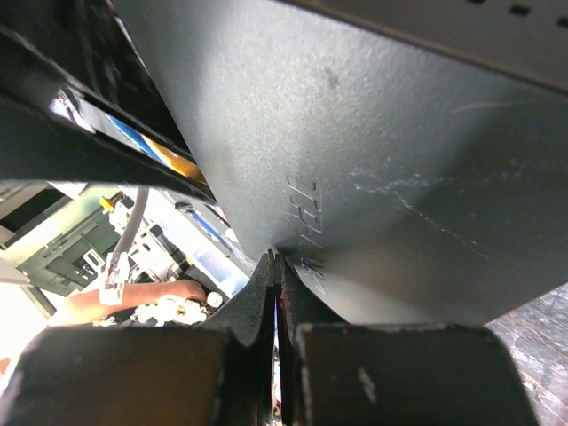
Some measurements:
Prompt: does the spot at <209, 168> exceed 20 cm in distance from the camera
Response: No

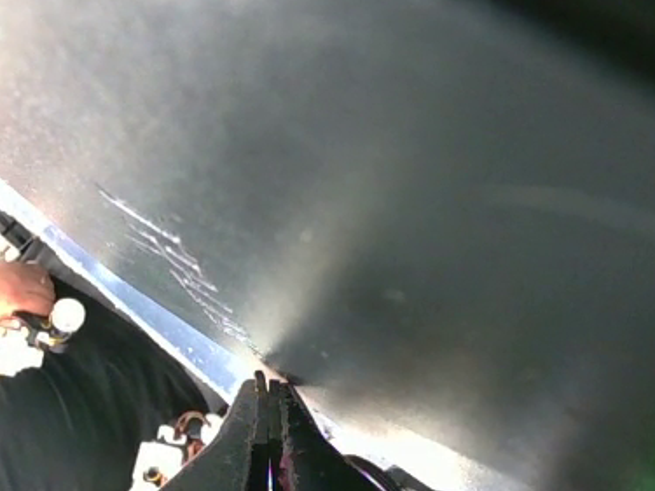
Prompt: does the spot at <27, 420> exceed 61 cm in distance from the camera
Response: Yes

